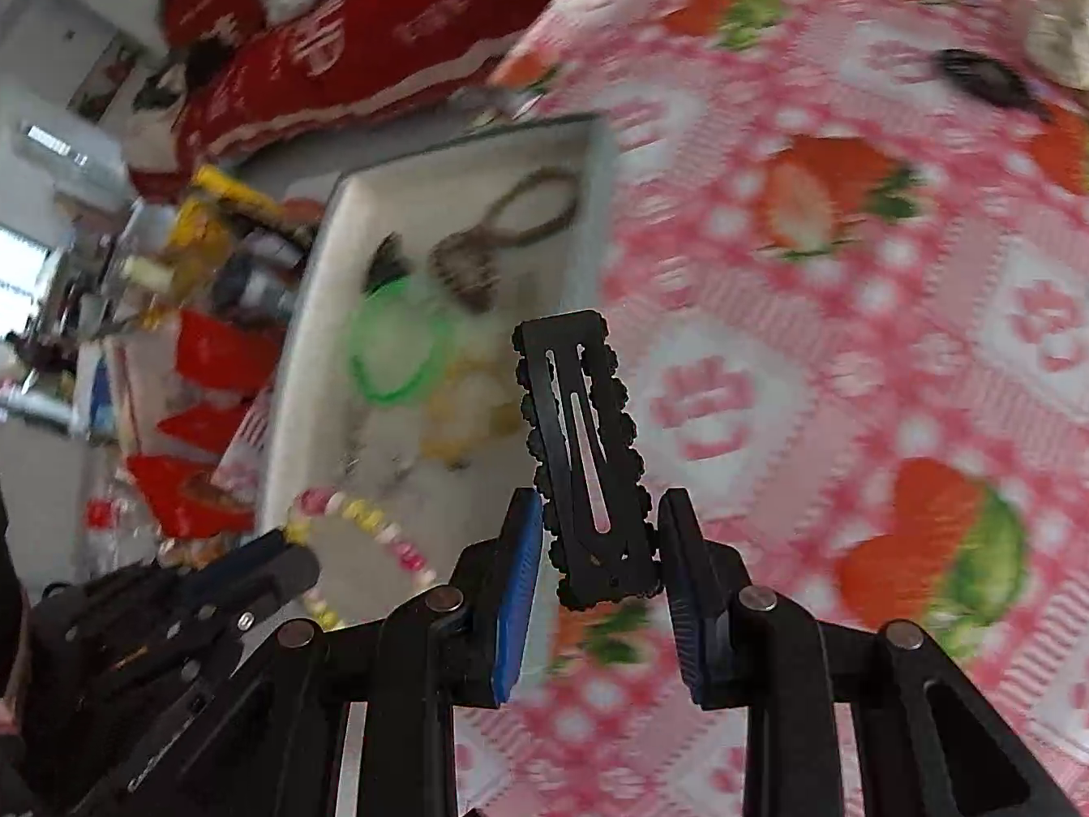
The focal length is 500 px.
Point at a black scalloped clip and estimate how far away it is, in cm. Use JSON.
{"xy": [603, 549], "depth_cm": 12.4}
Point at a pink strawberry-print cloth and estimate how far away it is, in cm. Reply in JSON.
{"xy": [855, 274], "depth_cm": 20.1}
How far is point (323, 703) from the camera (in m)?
0.056
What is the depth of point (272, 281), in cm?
60.8
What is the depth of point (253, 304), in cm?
58.3
